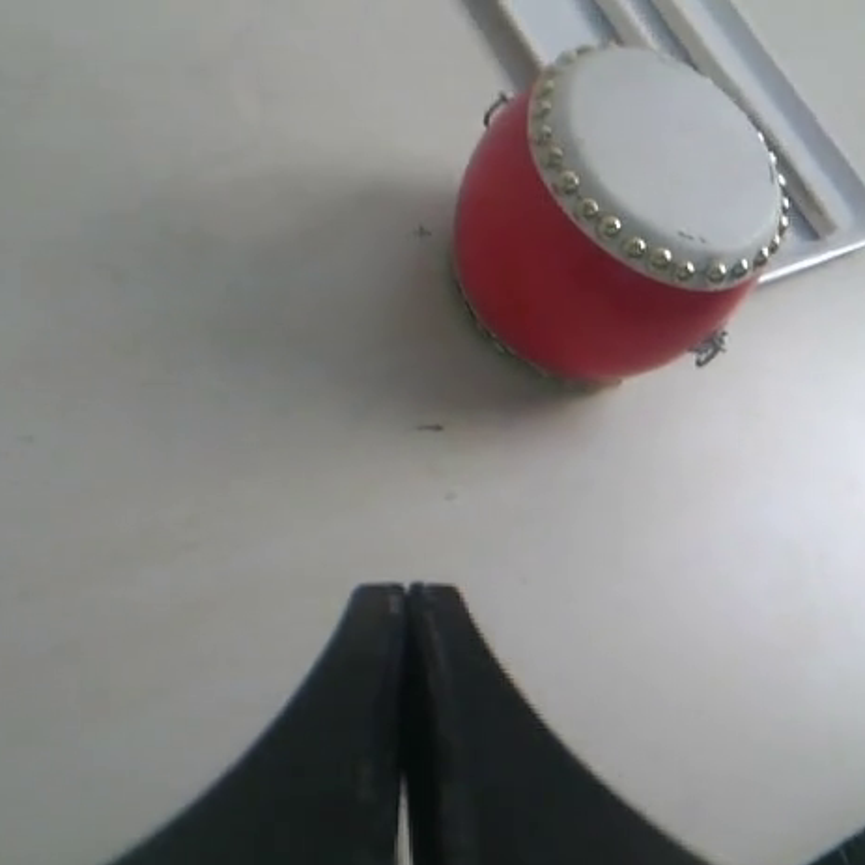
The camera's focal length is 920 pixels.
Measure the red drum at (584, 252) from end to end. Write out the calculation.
Real span ≈ 14.3 cm
Opposite edges: (510, 350), (713, 83)
Span in the image = √((713 − 510)² + (350 − 83)²) = 335 px
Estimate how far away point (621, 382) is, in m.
0.452
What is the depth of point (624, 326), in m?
0.378
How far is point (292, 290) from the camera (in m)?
0.409
